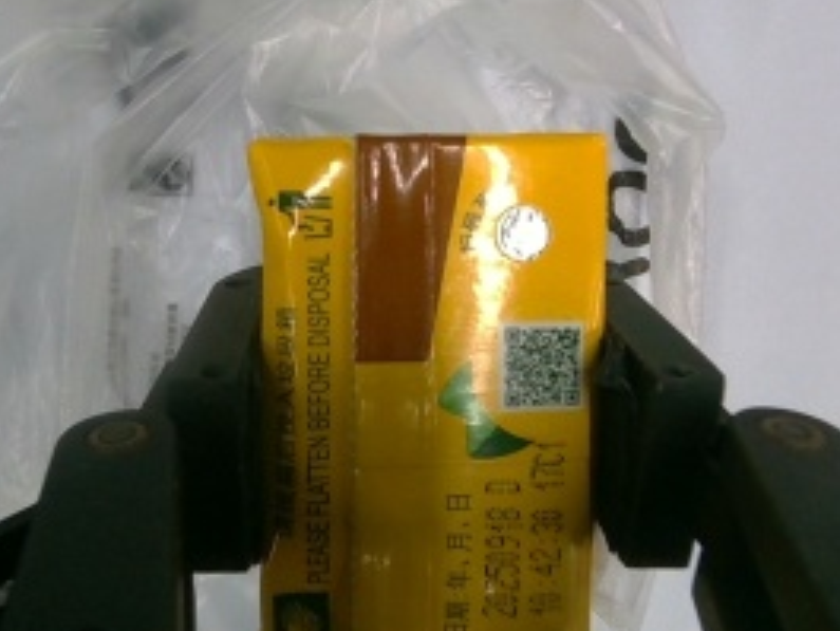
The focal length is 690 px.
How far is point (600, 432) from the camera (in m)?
0.082
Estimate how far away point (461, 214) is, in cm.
7.9
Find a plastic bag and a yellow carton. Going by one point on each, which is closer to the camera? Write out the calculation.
Plastic bag: pixel (77, 52), depth ≈ 18.9 cm
Yellow carton: pixel (435, 233), depth ≈ 7.9 cm
Compare the depths: 7.9 < 18.9
Closer to the camera: yellow carton
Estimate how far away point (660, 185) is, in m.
0.189
